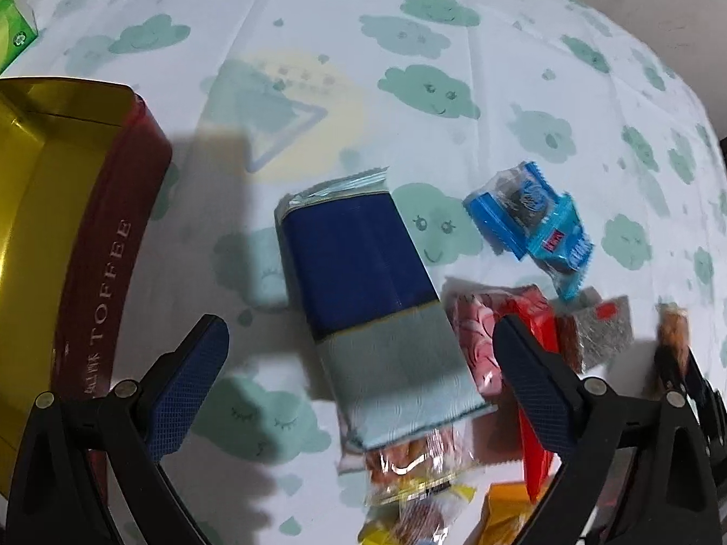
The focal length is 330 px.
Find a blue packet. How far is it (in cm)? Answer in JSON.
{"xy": [363, 267], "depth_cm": 13.6}
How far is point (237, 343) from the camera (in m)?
0.141
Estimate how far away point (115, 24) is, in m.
0.178
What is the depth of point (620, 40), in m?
0.307
